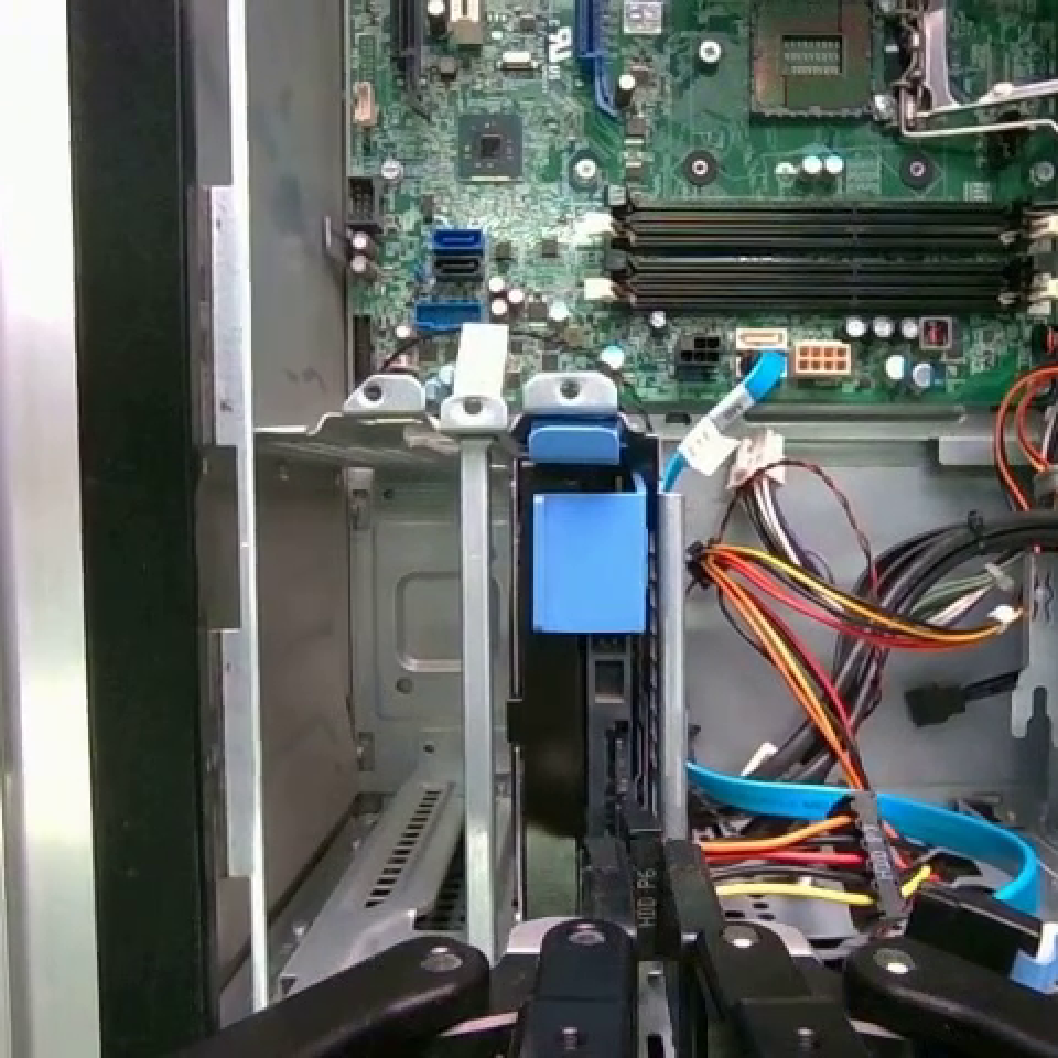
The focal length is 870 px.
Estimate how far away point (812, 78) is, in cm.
29.7
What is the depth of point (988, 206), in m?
0.293
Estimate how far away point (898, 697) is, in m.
0.323
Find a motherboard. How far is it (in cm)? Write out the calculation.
Position in the image: (671, 188)
Edge pixels: (351, 203), (1054, 203)
Span in the image = 1054 - 351 = 703 px
Real span: about 23.7 cm
Distance = focal length * real span / span in the image = 870 * 23.7 / 703 = 29.3 cm
